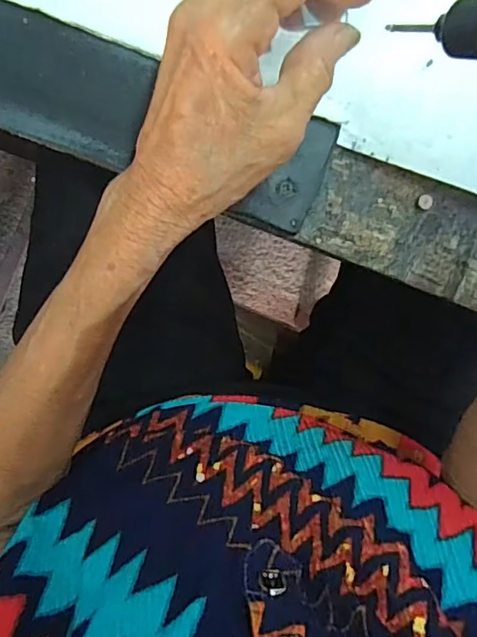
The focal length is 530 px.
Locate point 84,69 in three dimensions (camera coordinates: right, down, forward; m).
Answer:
(-0.069, -0.113, 0.227)

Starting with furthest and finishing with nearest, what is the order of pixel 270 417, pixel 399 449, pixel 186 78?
pixel 399 449 > pixel 270 417 > pixel 186 78

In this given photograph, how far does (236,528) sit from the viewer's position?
0.841 ft

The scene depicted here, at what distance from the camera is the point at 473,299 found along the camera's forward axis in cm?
30.6

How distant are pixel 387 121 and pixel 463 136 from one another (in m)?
0.040

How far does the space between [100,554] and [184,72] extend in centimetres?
20.5

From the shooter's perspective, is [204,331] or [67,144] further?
[204,331]

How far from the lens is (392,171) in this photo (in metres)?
0.279

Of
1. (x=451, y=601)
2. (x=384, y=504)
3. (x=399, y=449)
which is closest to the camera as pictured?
(x=451, y=601)

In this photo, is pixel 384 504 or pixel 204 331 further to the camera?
pixel 204 331

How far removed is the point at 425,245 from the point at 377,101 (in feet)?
0.261

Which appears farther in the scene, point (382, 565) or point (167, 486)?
point (167, 486)

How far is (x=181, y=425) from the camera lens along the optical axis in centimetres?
31.9

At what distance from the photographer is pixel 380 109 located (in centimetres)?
26.8

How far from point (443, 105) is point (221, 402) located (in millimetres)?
204

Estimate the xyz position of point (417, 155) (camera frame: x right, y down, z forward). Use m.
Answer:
(0.088, -0.082, 0.270)

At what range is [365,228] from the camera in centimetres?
28.5

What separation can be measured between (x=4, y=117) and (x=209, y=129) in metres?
0.103

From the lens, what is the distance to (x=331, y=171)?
10.76 inches

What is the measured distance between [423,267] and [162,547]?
0.191 metres

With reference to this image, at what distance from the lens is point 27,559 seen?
229mm

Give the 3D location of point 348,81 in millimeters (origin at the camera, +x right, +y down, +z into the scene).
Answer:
(54, -119, 265)

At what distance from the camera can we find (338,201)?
27.7cm
